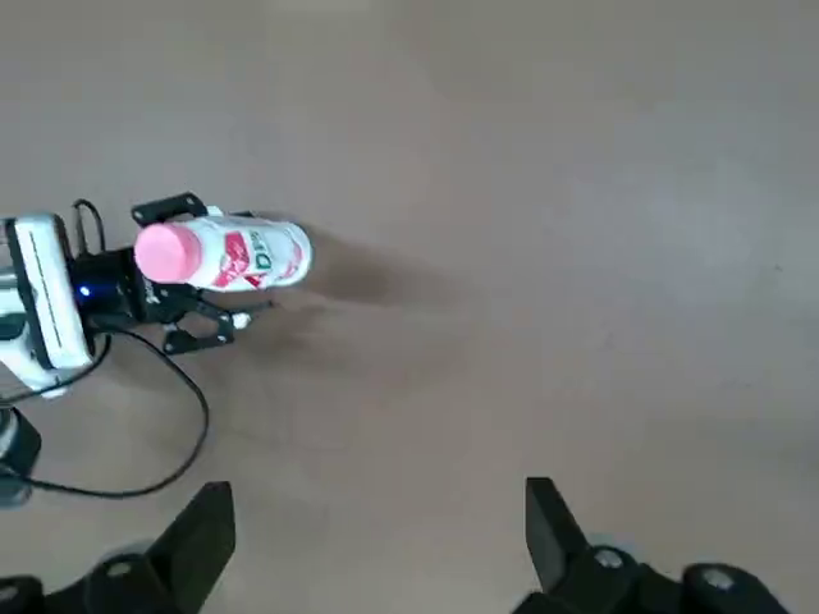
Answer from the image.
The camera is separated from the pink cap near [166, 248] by 32.8 cm.
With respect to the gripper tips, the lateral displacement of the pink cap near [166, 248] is 15.4 cm left.
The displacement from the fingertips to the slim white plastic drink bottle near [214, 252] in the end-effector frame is 13.0 cm left, 7.2 cm up and 19.9 cm forward.
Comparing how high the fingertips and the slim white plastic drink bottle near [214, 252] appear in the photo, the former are lower.
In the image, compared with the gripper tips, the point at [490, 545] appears lower.
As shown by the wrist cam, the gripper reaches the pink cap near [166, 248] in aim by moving up.
